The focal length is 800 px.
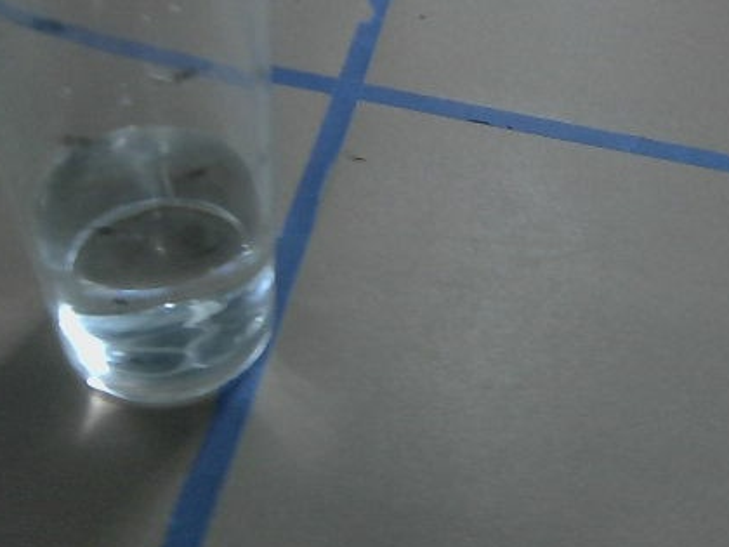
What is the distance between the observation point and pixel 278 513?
20.8 cm

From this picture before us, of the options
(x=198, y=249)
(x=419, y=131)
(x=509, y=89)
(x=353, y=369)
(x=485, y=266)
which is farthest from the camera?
(x=509, y=89)

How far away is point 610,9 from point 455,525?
262 mm

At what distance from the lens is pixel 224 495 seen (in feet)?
0.69

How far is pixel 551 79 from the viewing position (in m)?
0.33

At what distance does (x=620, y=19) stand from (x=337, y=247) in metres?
0.20

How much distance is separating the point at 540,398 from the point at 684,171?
0.407 ft

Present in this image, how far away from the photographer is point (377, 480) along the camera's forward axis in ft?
0.71

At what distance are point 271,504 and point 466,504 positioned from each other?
0.05 m

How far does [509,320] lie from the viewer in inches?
9.92

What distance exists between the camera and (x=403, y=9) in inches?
13.85

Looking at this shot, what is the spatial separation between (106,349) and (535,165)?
16.8 centimetres

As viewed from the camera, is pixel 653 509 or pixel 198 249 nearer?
pixel 198 249

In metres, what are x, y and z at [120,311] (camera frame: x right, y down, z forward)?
(-0.057, 0.009, 0.194)

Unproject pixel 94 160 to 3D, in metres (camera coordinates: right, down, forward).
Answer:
(-0.057, -0.024, 0.174)

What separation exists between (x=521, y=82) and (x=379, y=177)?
8.5 cm

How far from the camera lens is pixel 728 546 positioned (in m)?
0.21

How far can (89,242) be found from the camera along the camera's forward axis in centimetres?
18.3

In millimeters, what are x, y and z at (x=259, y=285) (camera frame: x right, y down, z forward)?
(-28, 3, 217)

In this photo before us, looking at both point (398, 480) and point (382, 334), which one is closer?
point (398, 480)

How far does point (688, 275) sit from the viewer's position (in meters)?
0.27

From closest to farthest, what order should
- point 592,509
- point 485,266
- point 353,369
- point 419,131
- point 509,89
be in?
point 592,509 < point 353,369 < point 485,266 < point 419,131 < point 509,89

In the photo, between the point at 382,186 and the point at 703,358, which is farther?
the point at 382,186
